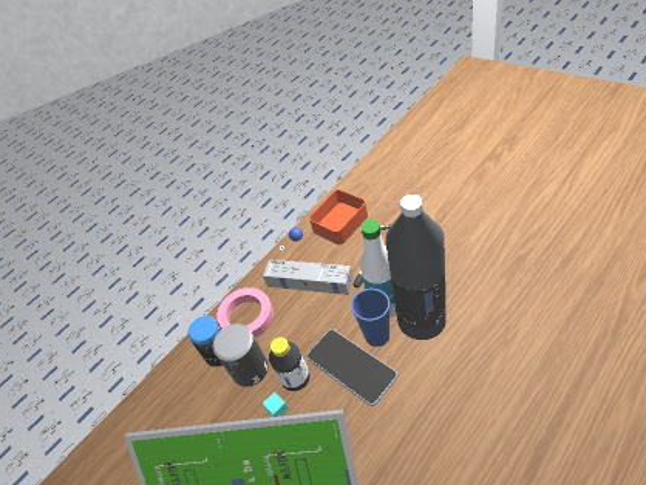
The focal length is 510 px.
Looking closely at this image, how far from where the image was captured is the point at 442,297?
0.87 m

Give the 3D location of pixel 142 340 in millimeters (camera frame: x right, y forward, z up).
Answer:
(-795, 2181, -436)

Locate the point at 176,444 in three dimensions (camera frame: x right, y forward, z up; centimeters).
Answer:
(-21.2, 71.9, -29.3)

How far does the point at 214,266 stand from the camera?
239.3 centimetres

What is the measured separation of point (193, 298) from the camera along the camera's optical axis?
2.28m

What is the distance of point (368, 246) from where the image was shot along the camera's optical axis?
33.40 inches

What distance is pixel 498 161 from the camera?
3.945 ft

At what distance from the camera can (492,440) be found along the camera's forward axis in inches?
31.71

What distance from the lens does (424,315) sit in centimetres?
87.9

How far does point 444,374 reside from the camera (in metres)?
0.89

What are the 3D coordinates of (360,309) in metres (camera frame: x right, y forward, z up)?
(0.067, 0.923, -0.122)

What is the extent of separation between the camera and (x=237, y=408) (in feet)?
3.00

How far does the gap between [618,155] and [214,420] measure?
100.0 cm

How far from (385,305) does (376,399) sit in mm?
161
